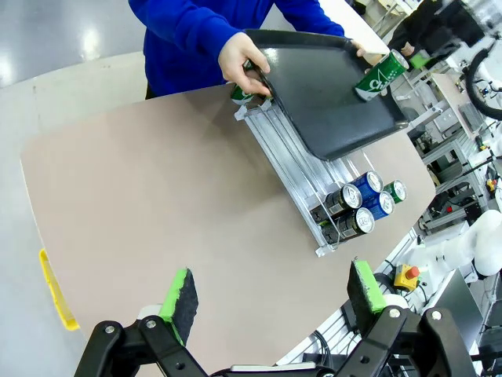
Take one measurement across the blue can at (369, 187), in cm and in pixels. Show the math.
True size: about 5.1 cm
Edge pixels: (362, 175), (375, 196)
Size in the image = sqrt((375 - 362)^2 + (196 - 175)^2) = 25 px
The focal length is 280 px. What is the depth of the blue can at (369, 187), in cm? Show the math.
Depth = focal length * true size / size in the image = 280 * 5.1 / 25 = 57.1 cm
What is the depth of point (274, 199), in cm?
61.3
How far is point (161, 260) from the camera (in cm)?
46.4
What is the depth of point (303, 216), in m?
0.63
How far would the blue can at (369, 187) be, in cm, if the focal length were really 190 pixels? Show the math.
Depth = focal length * true size / size in the image = 190 * 5.1 / 25 = 38.8 cm
